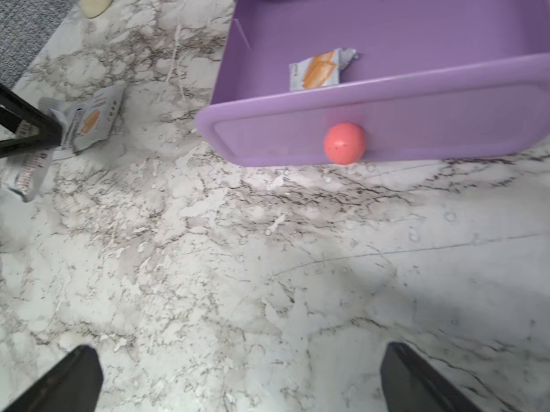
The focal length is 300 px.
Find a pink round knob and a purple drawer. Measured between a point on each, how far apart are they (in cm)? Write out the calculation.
Pink round knob: pixel (345, 138), depth ~ 17.5 cm
Purple drawer: pixel (464, 81), depth ~ 13.5 cm
Difference across the image ~ 4.3 cm
Depth difference = 17.5 - 13.5 = 4.0 cm
Straight-line distance = sqrt(difference across the image**2 + depth difference**2) = sqrt(4.3**2 + 4.0**2) = 5.9 cm
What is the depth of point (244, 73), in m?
0.264
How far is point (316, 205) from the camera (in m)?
0.219
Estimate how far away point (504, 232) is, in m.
0.164
